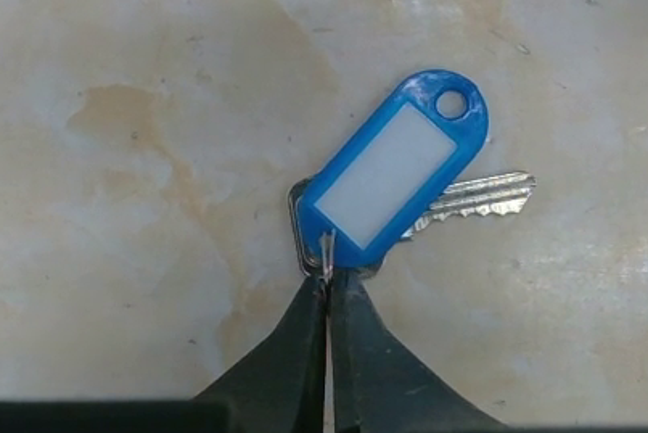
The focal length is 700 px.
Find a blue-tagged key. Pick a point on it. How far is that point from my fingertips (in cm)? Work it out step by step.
Where the fingertips would meet: pixel (332, 290), depth ≈ 14.9 cm
Blue-tagged key: pixel (414, 147), depth ≈ 14.6 cm
Forward = object depth - fingertip depth = 14.6 - 14.9 = -0.3 cm
Right of the fingertips ≈ 1.7 cm
Down from the fingertips ≈ -3.0 cm
Total distance = √(forward² + right² + down²) = √((-0.3)² + 1.7² + (-3.0)²) = 3.5 cm
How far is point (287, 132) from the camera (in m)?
0.154
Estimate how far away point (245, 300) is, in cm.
15.6
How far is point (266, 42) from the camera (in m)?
0.154
